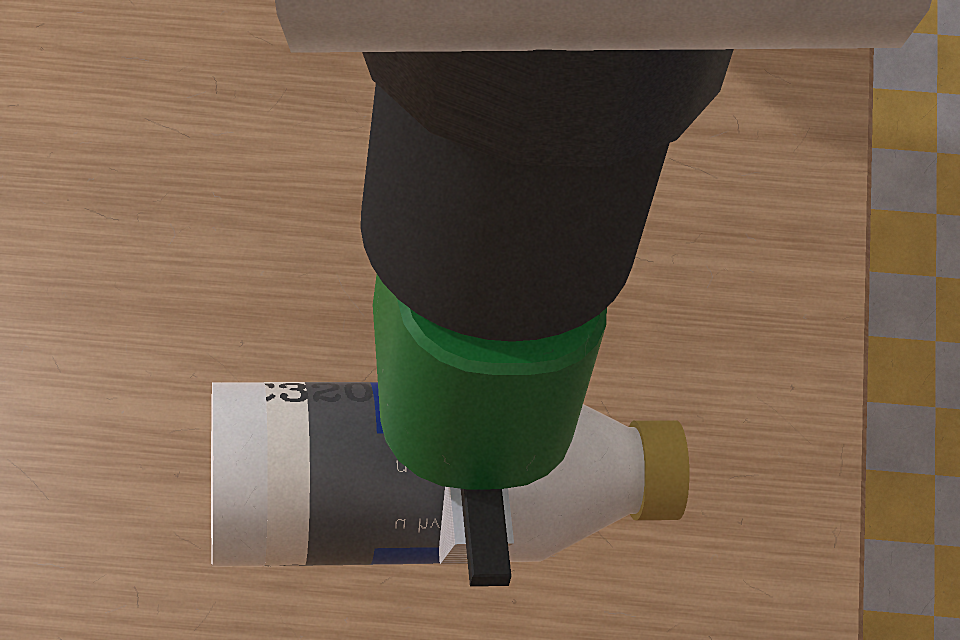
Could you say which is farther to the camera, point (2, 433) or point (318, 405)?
point (2, 433)

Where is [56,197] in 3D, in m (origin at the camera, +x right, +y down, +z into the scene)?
(-0.162, -0.047, 0.733)

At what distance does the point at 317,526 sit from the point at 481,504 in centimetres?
6.2

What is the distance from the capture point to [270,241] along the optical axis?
2.381 feet

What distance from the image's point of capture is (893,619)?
1437 millimetres

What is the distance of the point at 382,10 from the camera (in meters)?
0.34

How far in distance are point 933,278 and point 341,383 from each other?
1.06 m

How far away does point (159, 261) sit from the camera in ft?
2.37

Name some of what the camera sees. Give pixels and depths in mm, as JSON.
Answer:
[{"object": "bottle", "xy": [371, 509], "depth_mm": 538}]

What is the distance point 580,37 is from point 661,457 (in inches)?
8.87

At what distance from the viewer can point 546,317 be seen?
451 millimetres

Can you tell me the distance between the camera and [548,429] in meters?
0.48

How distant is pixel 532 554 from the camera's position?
558 millimetres

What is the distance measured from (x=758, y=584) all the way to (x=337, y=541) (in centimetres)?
19.6

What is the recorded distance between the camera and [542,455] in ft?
1.61

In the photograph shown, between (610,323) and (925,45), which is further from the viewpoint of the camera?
(925,45)

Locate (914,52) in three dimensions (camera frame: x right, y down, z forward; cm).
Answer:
(36.4, -22.4, 160.5)

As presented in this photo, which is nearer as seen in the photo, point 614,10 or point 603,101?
point 614,10
